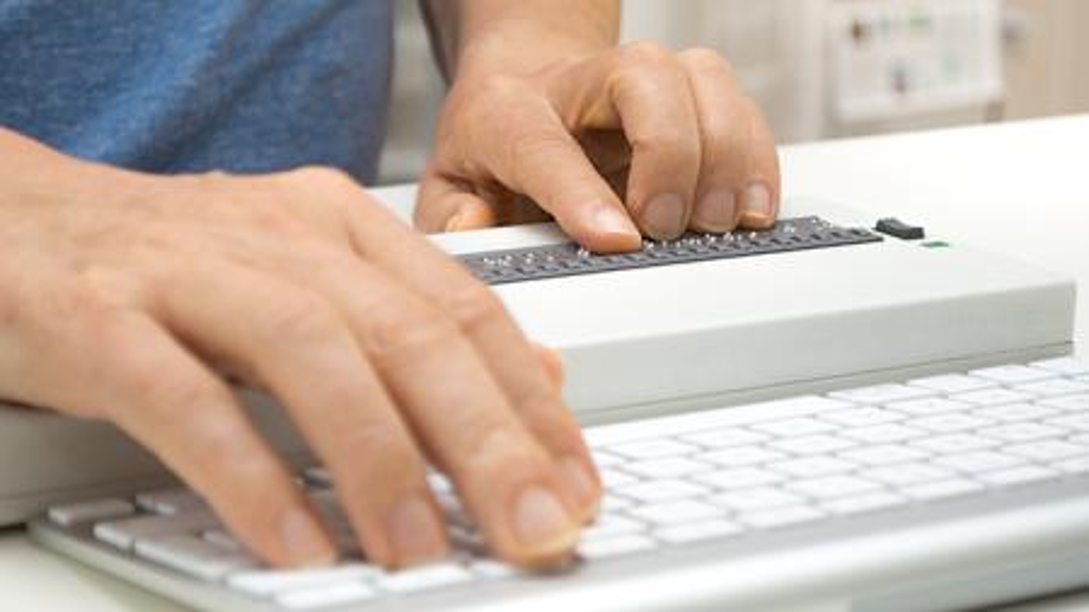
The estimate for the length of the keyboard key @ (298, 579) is 27 mm.
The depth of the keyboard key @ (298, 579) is 559 mm.
